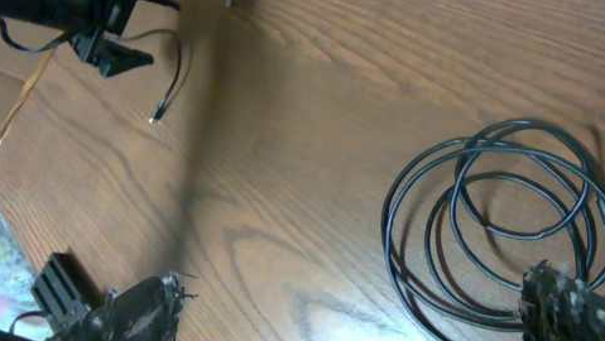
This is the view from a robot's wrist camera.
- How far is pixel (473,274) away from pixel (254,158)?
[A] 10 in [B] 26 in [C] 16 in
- A
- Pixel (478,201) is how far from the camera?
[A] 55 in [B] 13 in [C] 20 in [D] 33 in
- B
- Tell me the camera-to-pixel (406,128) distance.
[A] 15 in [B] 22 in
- A
